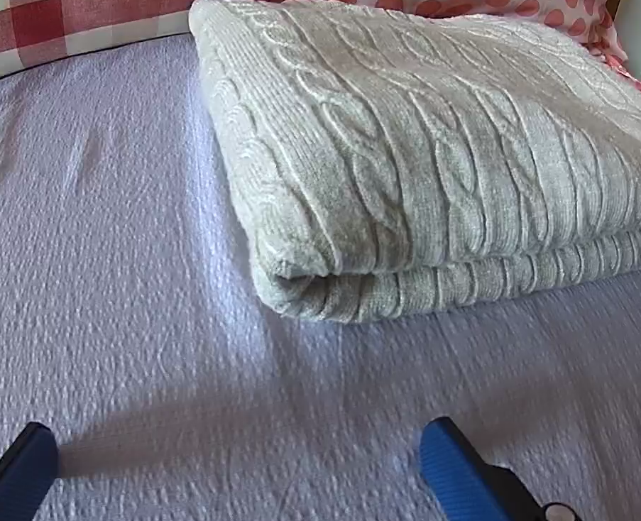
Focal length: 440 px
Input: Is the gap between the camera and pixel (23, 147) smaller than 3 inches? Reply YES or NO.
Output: NO
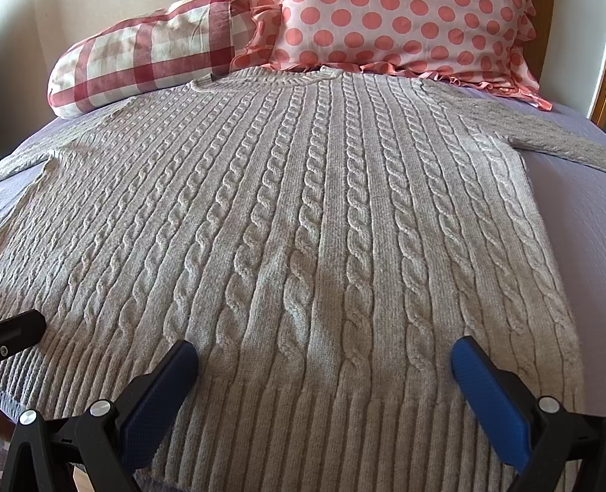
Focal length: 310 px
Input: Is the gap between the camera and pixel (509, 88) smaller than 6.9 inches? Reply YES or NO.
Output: NO
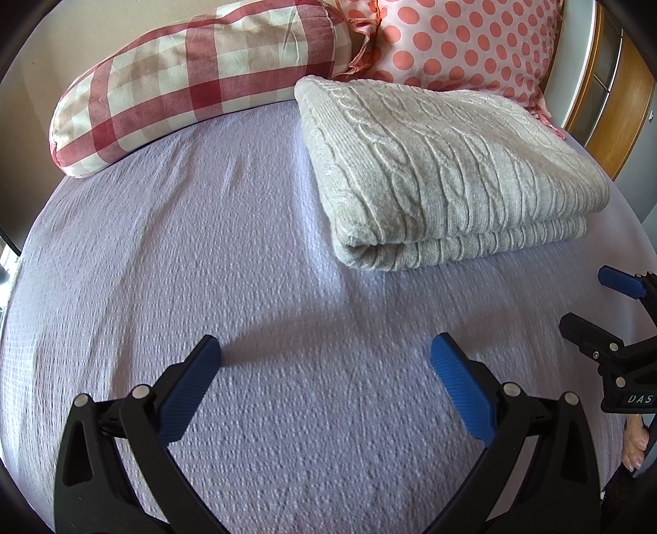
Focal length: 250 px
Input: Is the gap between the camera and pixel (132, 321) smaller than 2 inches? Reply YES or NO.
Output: NO
